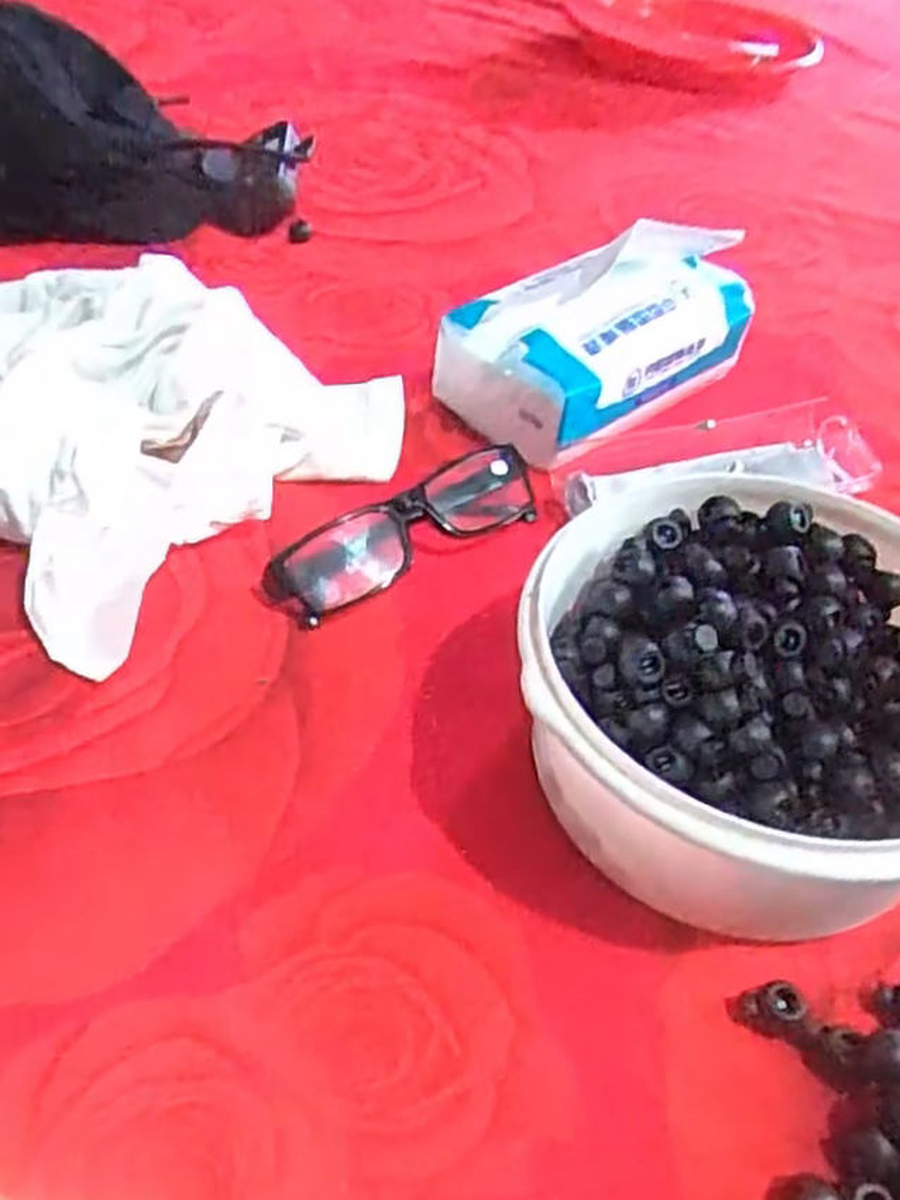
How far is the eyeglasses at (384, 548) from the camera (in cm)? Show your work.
Edge pixels: (264, 598), (528, 469)
True span ~ 13.2 cm
Span in the image = sqrt((528 - 264)**2 + (598 - 469)**2) = 294 px
Focal length ~ 960 px
Distance = focal length * true span / span in the image = 960 * 13.2 / 294 = 43.1 cm
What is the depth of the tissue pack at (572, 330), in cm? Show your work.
Edge pixels: (431, 389), (742, 239)
True span ~ 18.4 cm
Span in the image = sqrt((742 - 431)**2 + (389 - 239)**2) = 345 px
Distance = focal length * true span / span in the image = 960 * 18.4 / 345 = 51.2 cm
